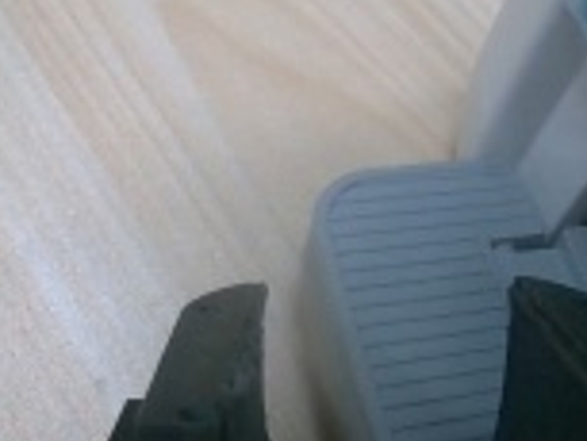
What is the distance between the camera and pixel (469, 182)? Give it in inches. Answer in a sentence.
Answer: In camera coordinates, pixel (469, 182) has a depth of 5.1 in.
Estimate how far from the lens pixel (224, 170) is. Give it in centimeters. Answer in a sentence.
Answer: Along the camera's viewing axis, pixel (224, 170) is 15.3 cm out.
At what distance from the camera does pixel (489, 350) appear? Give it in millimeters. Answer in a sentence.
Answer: The range from the camera to pixel (489, 350) is 104 mm.
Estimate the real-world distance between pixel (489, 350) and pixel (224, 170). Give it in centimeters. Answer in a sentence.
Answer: In the real scene, pixel (489, 350) and pixel (224, 170) are separated by 6.6 cm, point to point.
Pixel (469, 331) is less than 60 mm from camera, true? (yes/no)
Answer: No
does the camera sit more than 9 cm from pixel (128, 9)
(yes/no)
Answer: Yes
